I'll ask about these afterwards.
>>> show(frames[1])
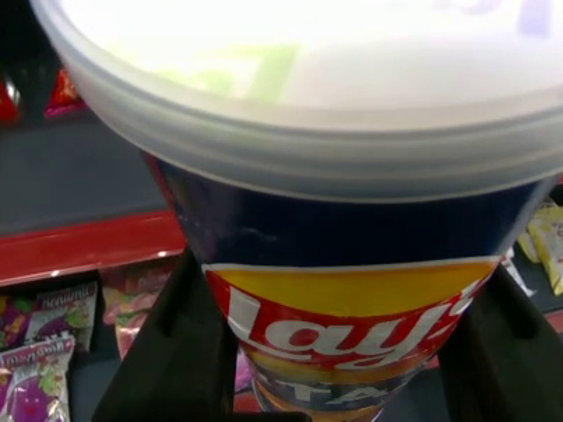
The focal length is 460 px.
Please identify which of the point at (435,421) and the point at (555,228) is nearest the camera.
the point at (555,228)
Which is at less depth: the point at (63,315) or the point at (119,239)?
the point at (119,239)
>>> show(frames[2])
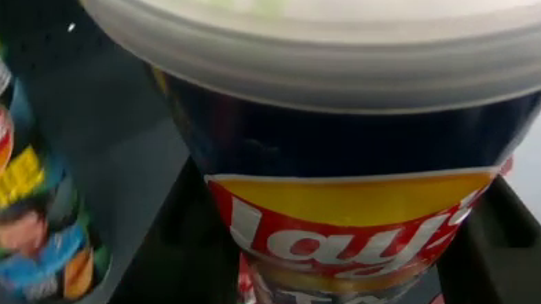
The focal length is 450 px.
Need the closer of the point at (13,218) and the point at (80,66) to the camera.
the point at (13,218)
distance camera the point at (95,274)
around 29.3 cm
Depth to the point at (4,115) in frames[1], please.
around 46.6 cm
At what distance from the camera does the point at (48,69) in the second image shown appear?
around 47.5 cm
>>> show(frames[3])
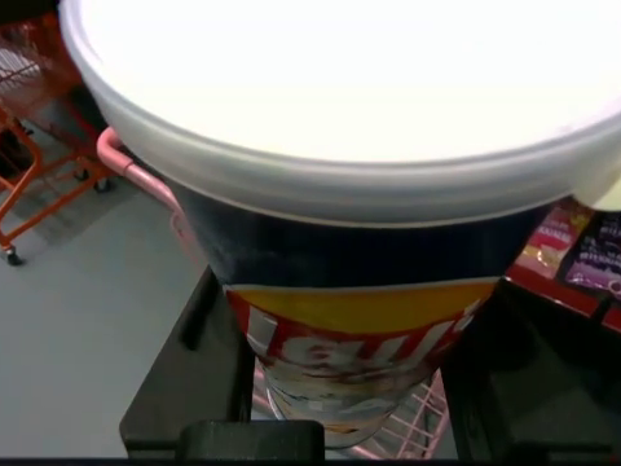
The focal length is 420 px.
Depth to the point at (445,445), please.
around 106.7 cm
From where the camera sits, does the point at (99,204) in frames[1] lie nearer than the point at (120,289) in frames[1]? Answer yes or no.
yes
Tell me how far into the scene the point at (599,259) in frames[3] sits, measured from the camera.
around 83.4 cm
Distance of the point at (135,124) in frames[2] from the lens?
around 41.8 cm
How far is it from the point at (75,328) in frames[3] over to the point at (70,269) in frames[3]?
around 29.2 cm
